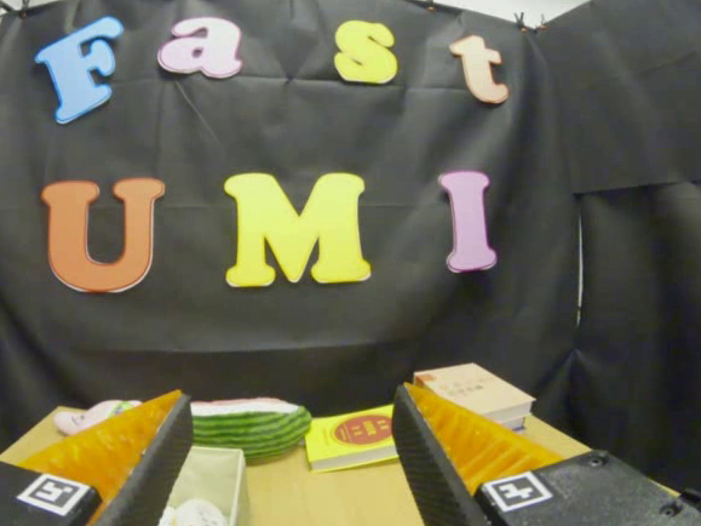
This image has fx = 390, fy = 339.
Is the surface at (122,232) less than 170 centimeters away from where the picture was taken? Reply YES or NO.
YES
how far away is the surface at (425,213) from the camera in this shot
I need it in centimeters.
around 101.9 centimeters
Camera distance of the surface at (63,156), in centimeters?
around 77.2 centimeters
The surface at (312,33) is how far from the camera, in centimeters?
around 93.0 centimeters
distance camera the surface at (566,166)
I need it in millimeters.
around 1128 millimeters
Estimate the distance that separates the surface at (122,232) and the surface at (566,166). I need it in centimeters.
around 134.8 centimeters
